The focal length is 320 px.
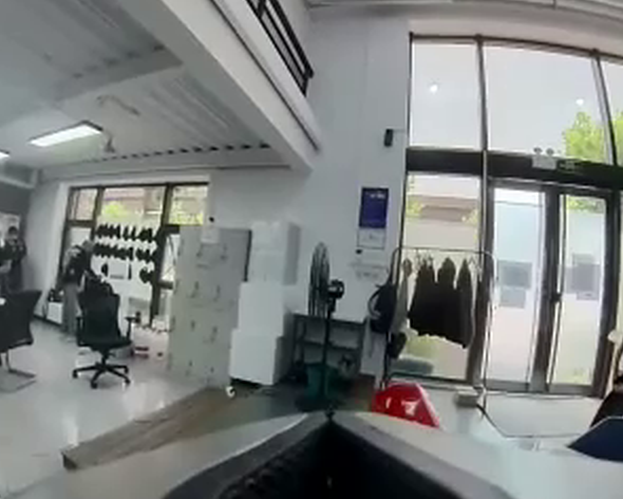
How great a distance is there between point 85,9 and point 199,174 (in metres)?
2.73

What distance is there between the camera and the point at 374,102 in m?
3.60

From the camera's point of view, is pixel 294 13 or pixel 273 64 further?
pixel 294 13

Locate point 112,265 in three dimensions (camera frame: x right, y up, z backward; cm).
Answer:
(-318.2, -24.1, -467.9)

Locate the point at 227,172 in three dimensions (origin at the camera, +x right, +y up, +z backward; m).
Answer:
(-1.093, 0.998, -4.011)

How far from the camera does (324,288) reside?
8.710 feet

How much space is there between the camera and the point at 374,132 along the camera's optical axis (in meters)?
3.56

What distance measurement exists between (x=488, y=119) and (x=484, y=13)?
1517mm

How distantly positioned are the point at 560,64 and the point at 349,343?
458.0 centimetres

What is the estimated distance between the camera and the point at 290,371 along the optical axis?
326.0 cm

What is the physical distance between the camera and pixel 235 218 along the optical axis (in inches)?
153.71

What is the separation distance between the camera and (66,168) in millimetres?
4675

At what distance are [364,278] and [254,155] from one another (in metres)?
1.99

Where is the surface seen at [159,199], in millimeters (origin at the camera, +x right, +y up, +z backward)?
(-2305, 757, -4584)

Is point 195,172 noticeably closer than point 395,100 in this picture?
No

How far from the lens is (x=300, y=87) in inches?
143.34

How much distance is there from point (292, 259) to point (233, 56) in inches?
82.62

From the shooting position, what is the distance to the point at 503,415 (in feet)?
8.23

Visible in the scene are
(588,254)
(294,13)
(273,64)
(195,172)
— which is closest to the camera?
(273,64)

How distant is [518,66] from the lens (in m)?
3.41

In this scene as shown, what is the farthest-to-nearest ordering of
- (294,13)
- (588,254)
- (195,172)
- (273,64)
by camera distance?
(195,172) → (294,13) → (588,254) → (273,64)

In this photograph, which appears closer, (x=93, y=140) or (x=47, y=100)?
(x=47, y=100)

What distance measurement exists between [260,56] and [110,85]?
46.92 inches
